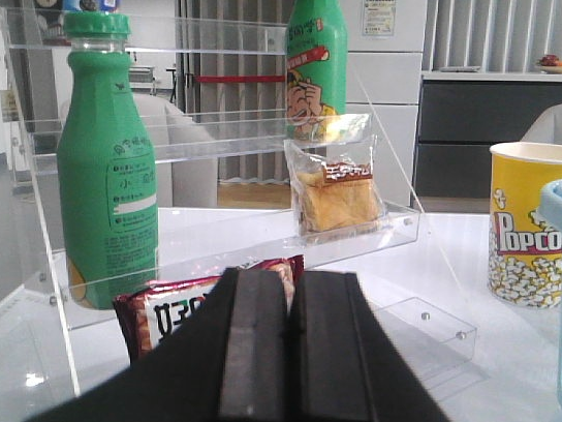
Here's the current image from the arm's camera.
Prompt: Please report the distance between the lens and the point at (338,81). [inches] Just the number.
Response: 20.2

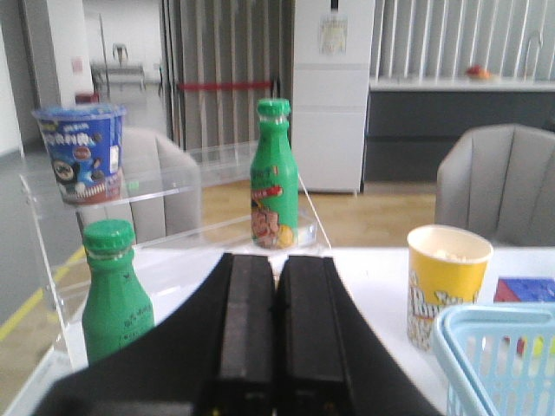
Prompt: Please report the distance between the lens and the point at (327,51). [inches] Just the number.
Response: 126.3

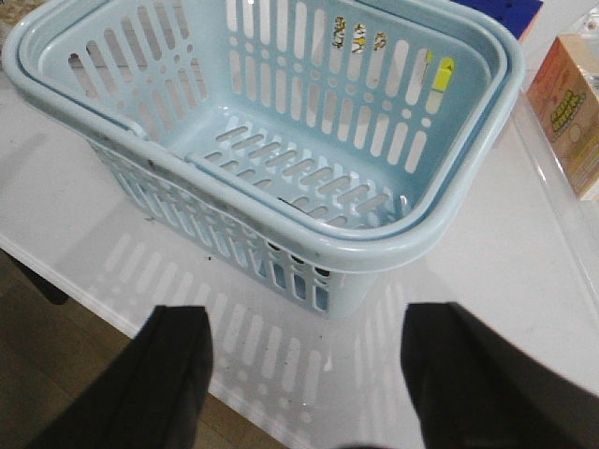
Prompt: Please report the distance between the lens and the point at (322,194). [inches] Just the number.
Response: 18.3

